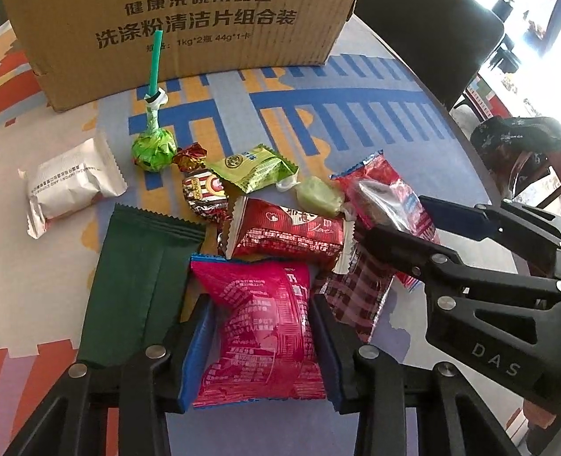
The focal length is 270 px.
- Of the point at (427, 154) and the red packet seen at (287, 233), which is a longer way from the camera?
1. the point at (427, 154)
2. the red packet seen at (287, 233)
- 1
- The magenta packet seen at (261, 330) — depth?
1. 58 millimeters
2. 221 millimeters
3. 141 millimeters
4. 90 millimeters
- 4
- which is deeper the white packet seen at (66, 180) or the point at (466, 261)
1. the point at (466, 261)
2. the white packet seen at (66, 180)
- 1
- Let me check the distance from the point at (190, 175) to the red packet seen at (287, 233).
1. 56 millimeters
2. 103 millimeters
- 1
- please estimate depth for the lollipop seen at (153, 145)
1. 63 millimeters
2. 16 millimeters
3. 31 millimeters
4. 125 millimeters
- 4
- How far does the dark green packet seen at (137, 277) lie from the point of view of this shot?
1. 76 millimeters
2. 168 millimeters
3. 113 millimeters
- 3
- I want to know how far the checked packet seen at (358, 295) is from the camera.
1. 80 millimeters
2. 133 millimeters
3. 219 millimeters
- 2
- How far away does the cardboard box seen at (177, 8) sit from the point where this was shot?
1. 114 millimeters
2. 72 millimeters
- 1
